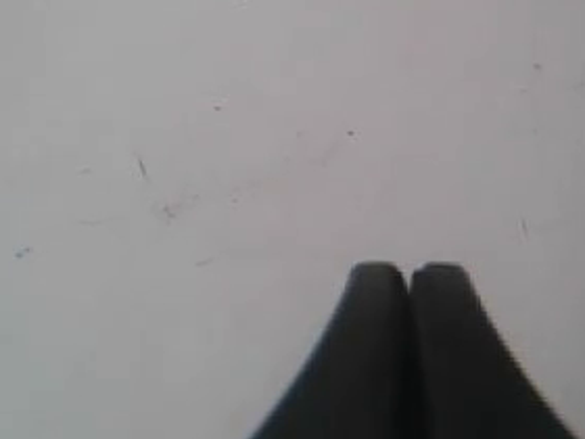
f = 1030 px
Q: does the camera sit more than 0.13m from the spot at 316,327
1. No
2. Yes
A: 2
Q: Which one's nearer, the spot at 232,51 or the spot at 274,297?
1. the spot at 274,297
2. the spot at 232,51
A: 1
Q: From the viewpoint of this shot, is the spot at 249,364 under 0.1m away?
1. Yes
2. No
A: 2
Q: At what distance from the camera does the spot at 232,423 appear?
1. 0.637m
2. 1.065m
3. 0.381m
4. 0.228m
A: 4
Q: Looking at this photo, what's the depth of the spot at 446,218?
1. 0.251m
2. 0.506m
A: 1
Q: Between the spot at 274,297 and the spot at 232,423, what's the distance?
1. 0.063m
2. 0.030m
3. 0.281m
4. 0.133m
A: 2
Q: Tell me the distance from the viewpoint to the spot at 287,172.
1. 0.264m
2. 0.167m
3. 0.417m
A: 1
